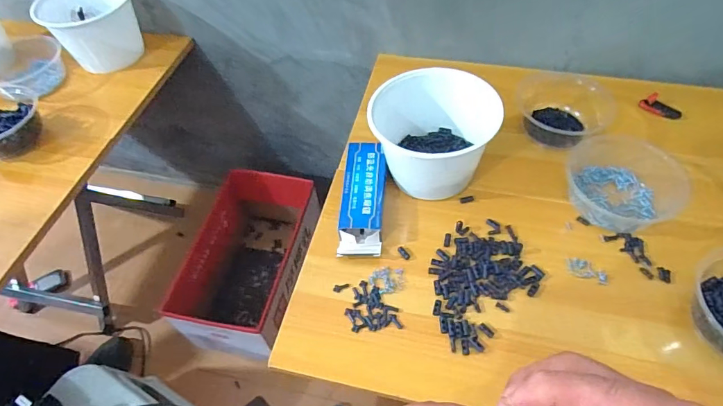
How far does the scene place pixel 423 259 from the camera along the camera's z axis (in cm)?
55.1

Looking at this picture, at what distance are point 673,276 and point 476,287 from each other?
233mm

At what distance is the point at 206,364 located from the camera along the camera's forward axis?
943mm

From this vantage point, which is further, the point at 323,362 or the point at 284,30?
the point at 284,30

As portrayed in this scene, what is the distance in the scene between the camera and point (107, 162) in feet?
3.941

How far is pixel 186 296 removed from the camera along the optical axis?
3.049 feet

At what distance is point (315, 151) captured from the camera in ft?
3.635

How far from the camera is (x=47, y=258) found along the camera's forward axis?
1133mm

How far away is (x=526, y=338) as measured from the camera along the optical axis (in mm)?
488

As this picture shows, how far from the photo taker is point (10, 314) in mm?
1122

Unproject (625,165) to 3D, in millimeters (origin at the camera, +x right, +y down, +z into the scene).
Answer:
(355, -50, 584)

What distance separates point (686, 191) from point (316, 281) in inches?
18.43

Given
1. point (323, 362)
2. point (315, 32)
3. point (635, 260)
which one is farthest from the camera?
point (315, 32)

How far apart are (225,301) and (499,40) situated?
2.790ft

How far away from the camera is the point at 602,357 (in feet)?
1.523

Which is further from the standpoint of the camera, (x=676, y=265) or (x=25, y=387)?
(x=25, y=387)

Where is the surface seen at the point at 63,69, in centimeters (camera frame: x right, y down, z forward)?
(-56.4, -25.3, 82.2)

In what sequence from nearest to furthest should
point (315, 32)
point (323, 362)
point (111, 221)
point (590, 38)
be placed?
point (323, 362)
point (590, 38)
point (315, 32)
point (111, 221)

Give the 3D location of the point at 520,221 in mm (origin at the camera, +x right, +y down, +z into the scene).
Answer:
(211, 24, 577)

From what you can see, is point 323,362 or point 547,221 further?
point 547,221

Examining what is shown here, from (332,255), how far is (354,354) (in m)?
0.131

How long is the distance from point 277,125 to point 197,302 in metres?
0.441

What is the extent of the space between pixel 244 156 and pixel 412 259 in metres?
0.788
